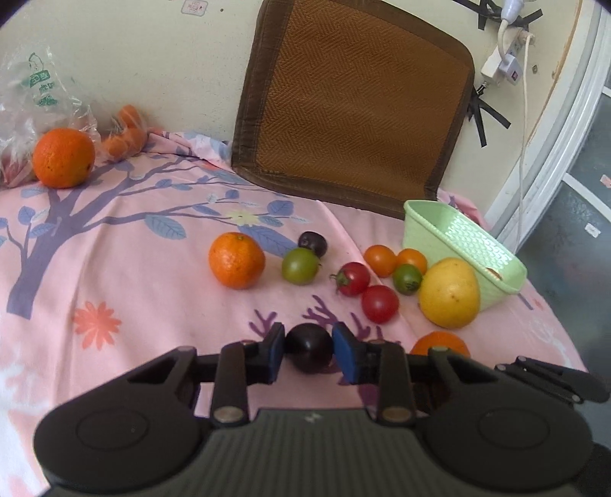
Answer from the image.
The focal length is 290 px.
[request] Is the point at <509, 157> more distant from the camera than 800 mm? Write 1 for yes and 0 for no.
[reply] 0
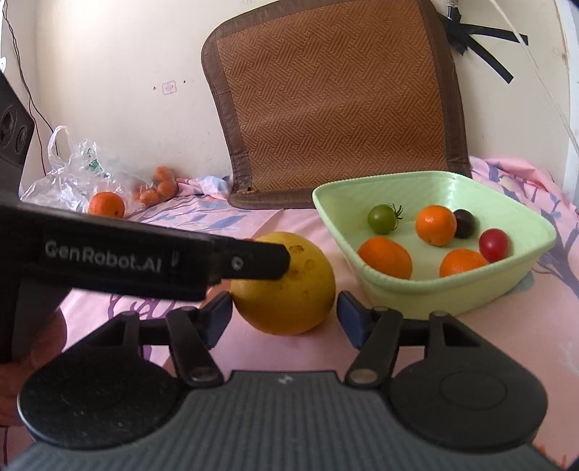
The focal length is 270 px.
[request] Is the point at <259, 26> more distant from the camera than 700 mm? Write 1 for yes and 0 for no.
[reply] 0
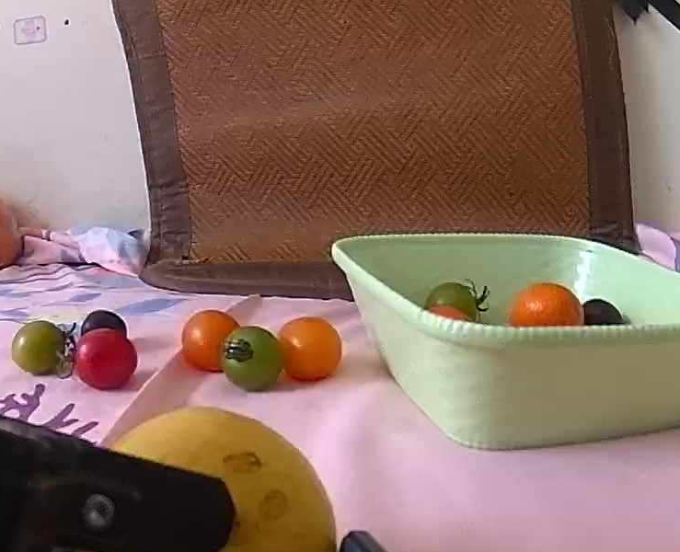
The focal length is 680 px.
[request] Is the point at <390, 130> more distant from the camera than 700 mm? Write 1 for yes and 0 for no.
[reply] 0
